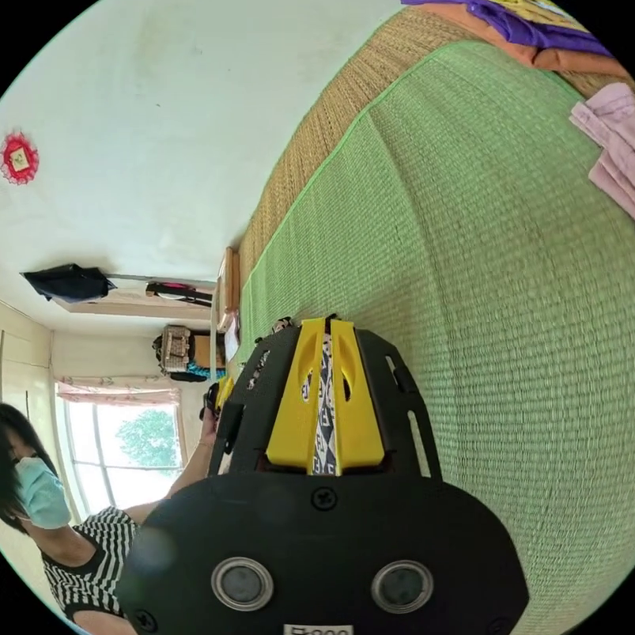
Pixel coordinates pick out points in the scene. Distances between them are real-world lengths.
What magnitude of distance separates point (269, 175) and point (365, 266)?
684 mm

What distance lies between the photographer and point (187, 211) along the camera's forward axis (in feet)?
2.704

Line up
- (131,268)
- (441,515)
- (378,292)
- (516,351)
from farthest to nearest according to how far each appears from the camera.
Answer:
(131,268) > (378,292) > (516,351) > (441,515)

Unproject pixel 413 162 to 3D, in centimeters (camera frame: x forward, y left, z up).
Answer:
(21.1, -11.1, 18.5)

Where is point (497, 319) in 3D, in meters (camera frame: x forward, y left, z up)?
(0.140, -0.142, 0.000)

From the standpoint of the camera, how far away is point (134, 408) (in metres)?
2.499

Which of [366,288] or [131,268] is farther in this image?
[131,268]

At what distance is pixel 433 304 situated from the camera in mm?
193

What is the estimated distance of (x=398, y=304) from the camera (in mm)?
234

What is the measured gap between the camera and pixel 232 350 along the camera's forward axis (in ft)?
3.660

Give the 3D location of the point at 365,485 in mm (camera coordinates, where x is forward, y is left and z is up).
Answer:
(45, -12, -42)

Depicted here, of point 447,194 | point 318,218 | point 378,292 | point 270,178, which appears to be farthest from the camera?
point 270,178

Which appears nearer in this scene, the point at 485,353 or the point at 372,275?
the point at 485,353

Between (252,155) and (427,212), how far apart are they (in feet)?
2.292

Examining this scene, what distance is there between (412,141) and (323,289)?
0.264 meters

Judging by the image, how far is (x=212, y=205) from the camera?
0.826 metres

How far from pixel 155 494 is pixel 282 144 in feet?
15.048

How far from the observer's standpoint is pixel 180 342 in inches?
93.36

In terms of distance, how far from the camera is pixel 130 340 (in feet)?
8.514

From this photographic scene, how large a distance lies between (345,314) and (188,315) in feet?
8.111

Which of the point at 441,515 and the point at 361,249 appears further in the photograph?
the point at 361,249

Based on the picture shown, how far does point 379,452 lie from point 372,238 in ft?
0.868

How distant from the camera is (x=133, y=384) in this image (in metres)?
2.478
